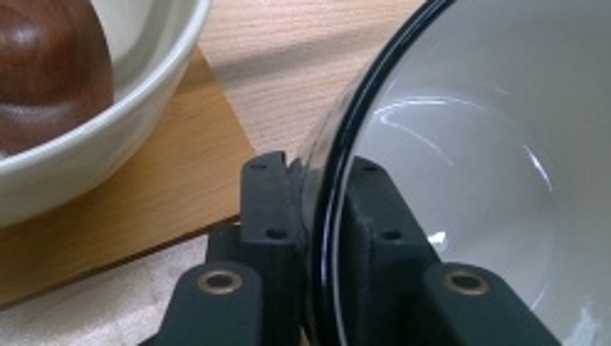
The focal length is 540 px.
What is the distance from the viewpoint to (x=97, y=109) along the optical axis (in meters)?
0.141

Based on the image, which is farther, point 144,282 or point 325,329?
point 144,282

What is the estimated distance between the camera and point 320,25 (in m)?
0.213

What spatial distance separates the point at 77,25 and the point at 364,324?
10.9cm

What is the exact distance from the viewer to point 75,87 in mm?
138

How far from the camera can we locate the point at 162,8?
0.143 m

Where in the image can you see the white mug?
(580, 179)

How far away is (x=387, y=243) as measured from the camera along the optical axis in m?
0.077

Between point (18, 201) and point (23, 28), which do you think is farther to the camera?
point (23, 28)

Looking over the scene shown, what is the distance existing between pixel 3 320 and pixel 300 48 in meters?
0.136

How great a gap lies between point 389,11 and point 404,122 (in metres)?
0.092

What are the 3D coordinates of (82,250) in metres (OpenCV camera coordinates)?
(-0.063, 0.022, 0.146)

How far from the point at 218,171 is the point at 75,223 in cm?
4.6

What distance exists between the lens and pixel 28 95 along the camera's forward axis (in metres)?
0.131

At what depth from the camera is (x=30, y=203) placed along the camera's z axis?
4.16 inches

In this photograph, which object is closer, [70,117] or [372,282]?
[372,282]

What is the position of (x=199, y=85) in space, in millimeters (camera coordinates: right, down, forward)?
(-37, -30, 181)

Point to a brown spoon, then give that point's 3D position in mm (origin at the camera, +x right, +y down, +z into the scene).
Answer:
(18, 58), at (-71, -29, 126)

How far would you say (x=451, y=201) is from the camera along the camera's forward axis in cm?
16.4
